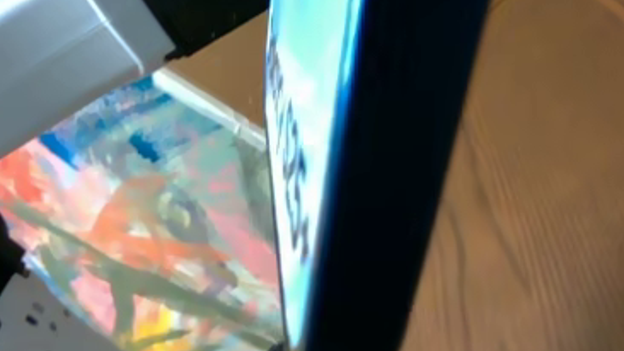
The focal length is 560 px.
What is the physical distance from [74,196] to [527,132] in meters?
0.79

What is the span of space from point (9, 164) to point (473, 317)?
0.84 meters

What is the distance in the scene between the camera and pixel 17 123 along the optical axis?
24.1cm

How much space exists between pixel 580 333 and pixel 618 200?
0.11m

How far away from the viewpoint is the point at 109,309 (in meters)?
1.20

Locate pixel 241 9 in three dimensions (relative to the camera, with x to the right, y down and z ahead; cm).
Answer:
(-2.8, -6.5, 21.4)

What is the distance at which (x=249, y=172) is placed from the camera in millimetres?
953

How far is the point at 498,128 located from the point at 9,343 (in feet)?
1.62

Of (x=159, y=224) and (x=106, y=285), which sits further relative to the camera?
(x=106, y=285)

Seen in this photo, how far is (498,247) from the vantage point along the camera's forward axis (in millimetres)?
504

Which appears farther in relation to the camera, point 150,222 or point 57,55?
point 150,222

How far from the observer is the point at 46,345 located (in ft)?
1.05

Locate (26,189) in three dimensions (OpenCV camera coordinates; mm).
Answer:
(-522, 27, 995)

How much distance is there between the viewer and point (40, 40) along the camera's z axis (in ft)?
0.72

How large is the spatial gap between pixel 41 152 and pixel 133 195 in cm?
17.1

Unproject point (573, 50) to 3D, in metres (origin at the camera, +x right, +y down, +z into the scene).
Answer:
(0.265, -0.127, 0.564)

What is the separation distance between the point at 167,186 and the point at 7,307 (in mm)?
678

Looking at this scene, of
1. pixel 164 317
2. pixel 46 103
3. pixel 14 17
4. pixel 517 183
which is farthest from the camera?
pixel 164 317

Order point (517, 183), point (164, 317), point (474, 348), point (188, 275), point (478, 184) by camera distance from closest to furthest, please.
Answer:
point (474, 348) < point (517, 183) < point (478, 184) < point (188, 275) < point (164, 317)

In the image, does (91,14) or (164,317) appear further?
(164,317)

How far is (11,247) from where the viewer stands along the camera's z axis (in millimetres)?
327

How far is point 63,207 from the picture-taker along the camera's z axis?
101.7cm

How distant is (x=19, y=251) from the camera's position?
33.2 cm
